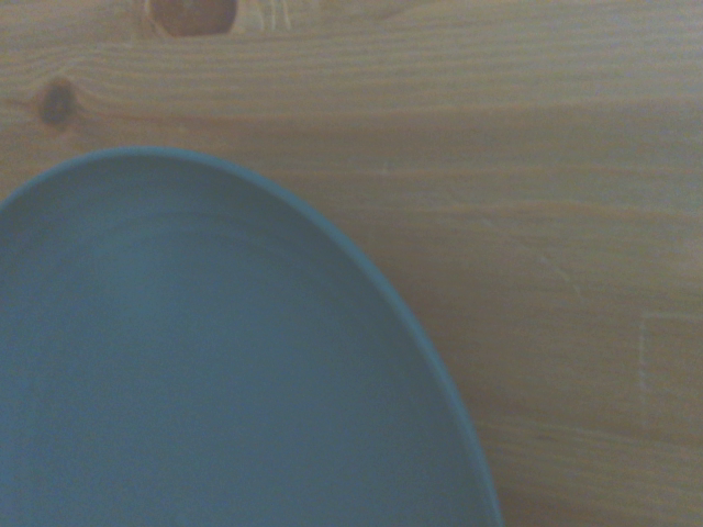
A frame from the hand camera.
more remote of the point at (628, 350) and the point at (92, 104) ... The point at (92, 104)
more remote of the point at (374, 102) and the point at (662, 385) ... The point at (374, 102)
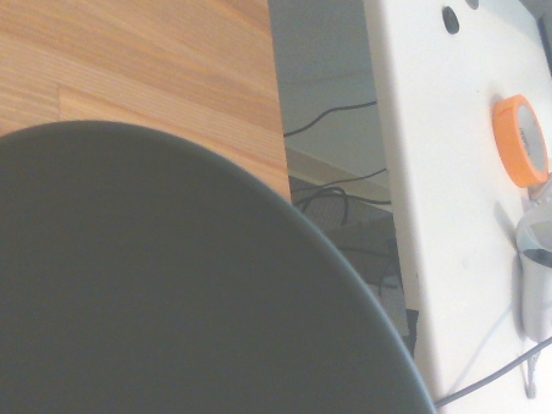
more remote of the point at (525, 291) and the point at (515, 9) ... The point at (515, 9)
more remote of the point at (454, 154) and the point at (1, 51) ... The point at (454, 154)
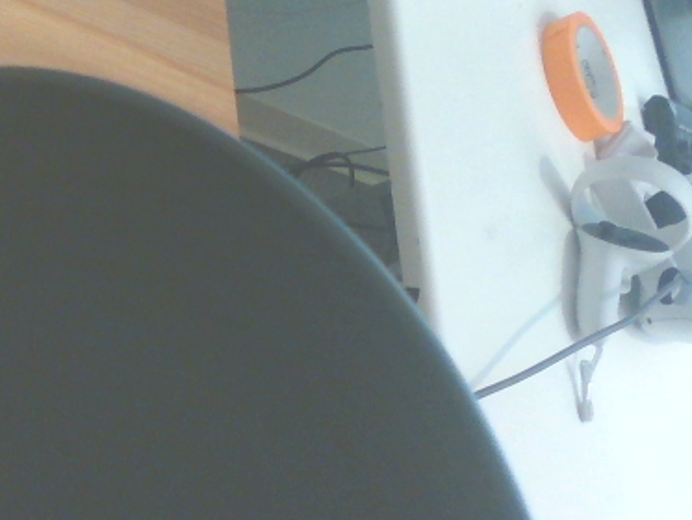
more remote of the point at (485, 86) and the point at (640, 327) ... The point at (640, 327)
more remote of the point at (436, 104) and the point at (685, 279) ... The point at (685, 279)
